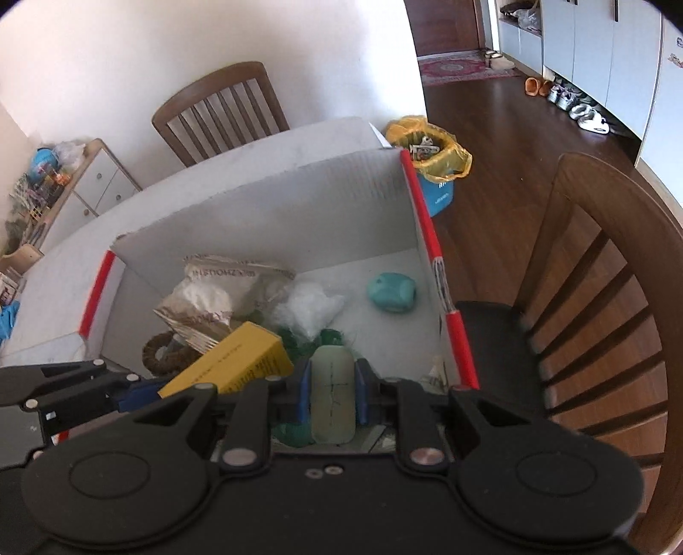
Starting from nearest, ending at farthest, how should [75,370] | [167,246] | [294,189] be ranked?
[75,370], [294,189], [167,246]

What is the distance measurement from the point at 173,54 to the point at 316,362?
1.214 metres

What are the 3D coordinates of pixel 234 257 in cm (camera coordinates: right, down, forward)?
(-9.1, -3.1, 27.7)

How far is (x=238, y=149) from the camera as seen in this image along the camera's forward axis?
479 millimetres

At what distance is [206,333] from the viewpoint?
0.666ft

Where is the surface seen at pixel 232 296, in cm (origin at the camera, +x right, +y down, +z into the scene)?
(-7.1, 0.3, 21.2)

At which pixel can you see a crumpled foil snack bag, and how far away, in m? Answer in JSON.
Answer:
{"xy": [213, 290], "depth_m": 0.210}

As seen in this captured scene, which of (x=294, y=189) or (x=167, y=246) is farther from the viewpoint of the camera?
(x=167, y=246)

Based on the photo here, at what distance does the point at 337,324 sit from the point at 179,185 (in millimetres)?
411

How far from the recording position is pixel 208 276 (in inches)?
8.53

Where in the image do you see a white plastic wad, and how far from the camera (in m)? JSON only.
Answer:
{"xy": [309, 309], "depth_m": 0.246}

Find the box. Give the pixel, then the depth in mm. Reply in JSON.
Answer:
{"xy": [298, 200], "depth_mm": 230}

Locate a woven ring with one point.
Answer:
(164, 351)

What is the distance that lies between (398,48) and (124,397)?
4.044 ft

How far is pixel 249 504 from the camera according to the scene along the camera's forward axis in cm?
4.4

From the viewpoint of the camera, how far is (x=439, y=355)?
0.218m

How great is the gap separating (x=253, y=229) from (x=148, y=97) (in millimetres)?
1139

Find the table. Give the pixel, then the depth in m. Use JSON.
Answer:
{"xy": [299, 148], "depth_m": 0.422}

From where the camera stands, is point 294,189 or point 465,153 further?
point 465,153

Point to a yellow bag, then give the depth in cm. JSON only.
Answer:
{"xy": [431, 149], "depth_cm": 106.9}

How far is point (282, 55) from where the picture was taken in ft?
2.855

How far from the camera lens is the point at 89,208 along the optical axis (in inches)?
35.48

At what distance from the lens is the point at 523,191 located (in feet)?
3.864
